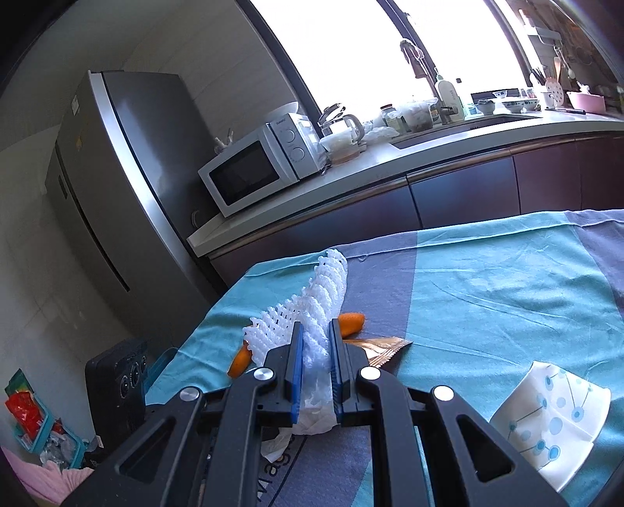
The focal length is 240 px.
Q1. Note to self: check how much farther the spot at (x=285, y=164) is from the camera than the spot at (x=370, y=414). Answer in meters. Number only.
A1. 0.715

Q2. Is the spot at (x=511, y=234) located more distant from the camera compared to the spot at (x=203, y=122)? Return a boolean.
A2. False

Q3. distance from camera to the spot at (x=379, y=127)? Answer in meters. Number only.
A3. 0.940

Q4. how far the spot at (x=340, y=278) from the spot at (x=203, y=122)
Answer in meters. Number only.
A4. 1.351

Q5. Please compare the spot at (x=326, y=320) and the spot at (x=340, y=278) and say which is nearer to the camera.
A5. spot at (x=326, y=320)

